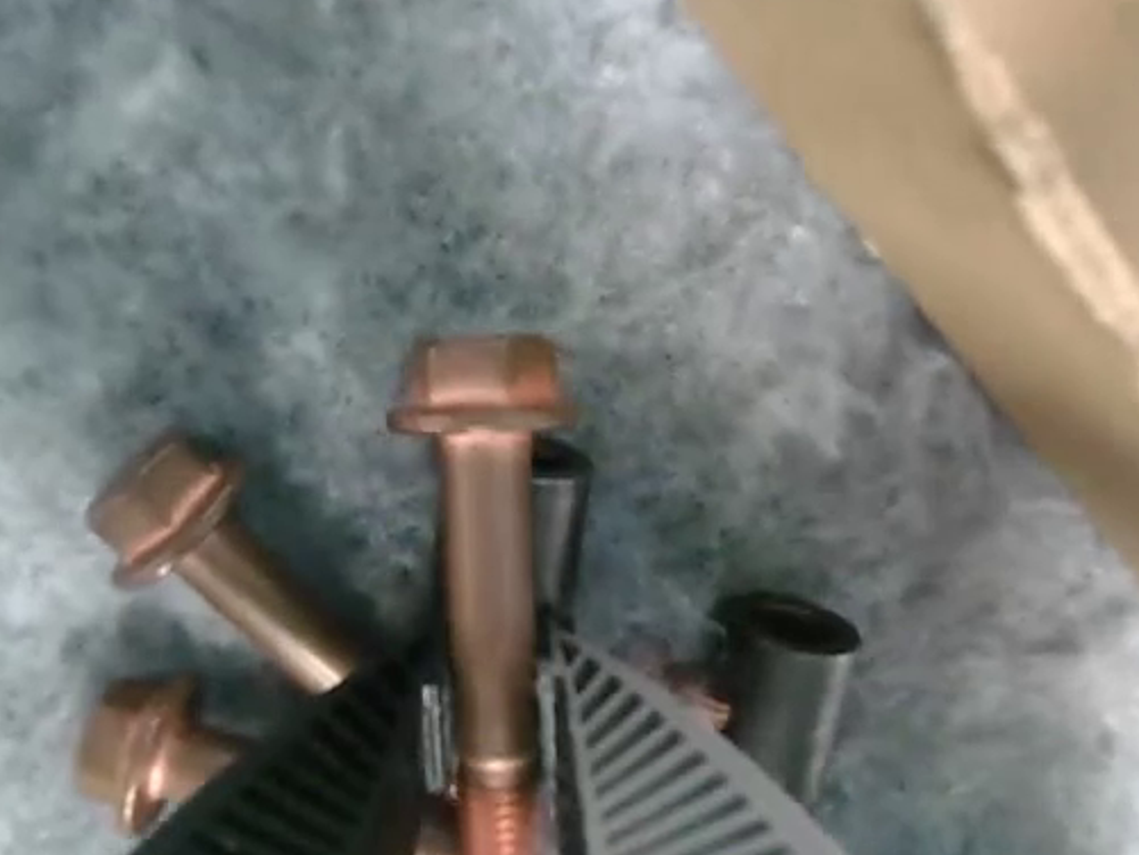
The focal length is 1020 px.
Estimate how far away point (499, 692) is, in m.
0.12
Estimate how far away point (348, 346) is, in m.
0.12
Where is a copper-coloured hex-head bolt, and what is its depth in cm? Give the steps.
Position in the image: (144, 760)
Endpoints: (82, 790), (194, 709)
Apparent size = √((194 − 82)² + (790 − 709)²) = 138 px
Real size ≈ 1.6 cm
Depth = focal length × real size ÷ apparent size = 1020 × 1.6 ÷ 138 = 11.8 cm
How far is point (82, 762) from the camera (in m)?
0.12
